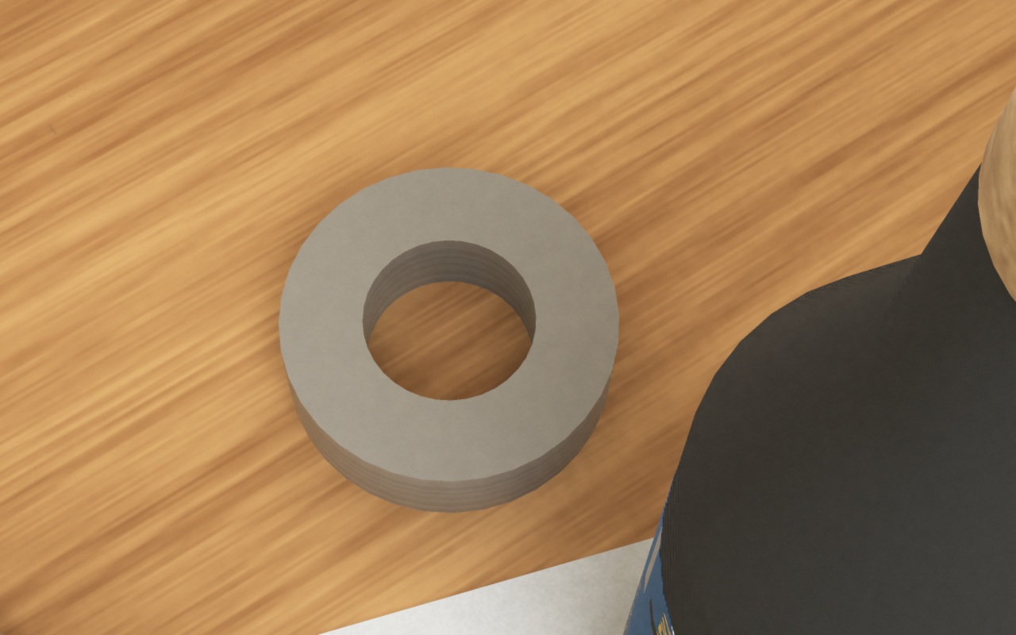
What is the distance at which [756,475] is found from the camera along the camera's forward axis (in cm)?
20.2

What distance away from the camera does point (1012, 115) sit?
0.140 metres

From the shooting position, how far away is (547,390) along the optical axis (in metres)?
0.351

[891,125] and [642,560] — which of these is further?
[891,125]

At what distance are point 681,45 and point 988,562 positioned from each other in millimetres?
236

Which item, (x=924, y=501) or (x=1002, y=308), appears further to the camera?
(x=924, y=501)

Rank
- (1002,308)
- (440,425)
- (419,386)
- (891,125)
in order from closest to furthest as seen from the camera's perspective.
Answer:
(1002,308)
(440,425)
(419,386)
(891,125)

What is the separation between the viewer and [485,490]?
351 mm

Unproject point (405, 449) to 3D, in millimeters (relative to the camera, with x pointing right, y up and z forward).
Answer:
(-18, -24, 346)

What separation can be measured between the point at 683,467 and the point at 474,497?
5.42 inches

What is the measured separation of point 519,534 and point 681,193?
0.257 feet

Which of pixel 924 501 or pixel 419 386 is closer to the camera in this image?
pixel 924 501

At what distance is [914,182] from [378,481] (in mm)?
126

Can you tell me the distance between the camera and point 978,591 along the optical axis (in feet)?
0.600

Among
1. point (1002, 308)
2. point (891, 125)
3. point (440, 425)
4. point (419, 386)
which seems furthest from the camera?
point (891, 125)

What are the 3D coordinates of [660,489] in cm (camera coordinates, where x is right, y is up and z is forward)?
(2.9, -3.2, 36.4)

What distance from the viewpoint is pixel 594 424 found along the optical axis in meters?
0.364

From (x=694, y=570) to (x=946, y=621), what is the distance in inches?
1.37

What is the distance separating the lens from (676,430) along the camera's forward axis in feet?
1.210

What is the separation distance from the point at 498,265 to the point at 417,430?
0.038m

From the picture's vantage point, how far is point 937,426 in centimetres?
16.9

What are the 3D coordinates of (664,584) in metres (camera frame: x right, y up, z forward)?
(0.019, -0.033, 0.236)

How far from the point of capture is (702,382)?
1.223 ft
